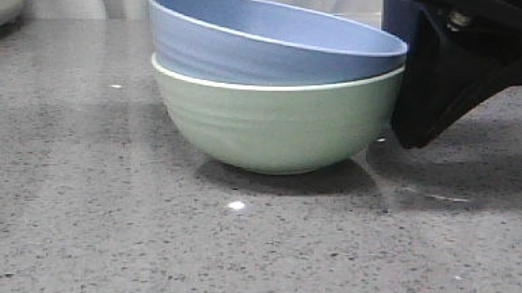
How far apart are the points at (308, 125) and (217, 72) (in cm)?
4.7
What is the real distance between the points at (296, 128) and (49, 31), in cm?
55.0
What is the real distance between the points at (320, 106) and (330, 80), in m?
0.012
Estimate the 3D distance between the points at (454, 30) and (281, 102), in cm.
7.8
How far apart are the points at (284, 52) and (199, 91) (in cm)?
4.5
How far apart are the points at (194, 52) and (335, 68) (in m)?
0.063
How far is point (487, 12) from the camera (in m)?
0.250
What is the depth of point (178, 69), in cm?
30.7
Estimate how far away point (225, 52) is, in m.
0.287
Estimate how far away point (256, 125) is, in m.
0.300
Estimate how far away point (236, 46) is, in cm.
28.4
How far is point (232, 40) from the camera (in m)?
0.283
